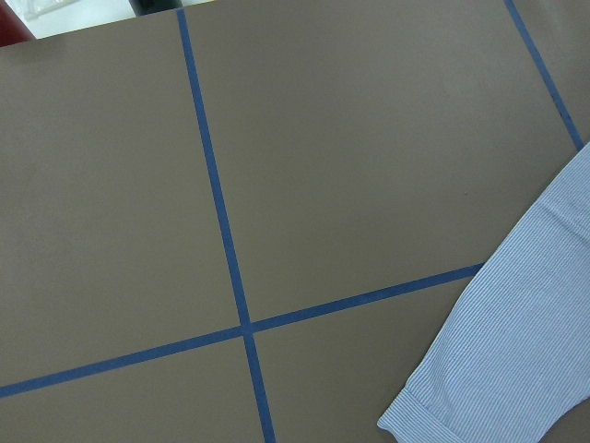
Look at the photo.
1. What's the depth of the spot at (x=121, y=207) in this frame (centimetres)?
approx. 46.3 cm
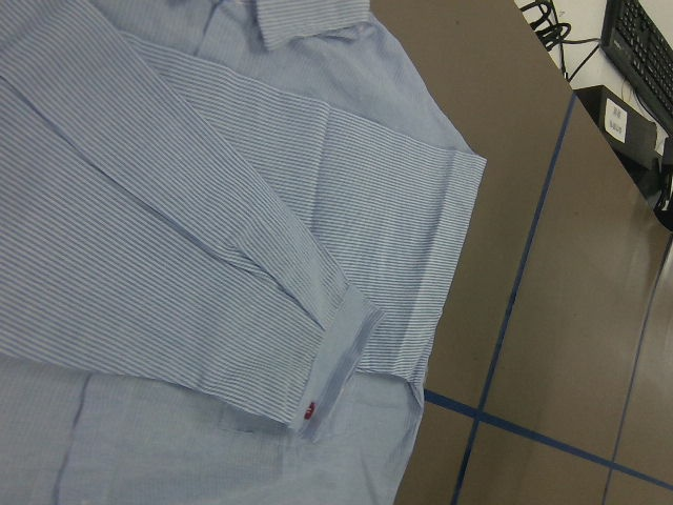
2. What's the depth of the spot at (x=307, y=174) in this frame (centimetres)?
approx. 34.7 cm
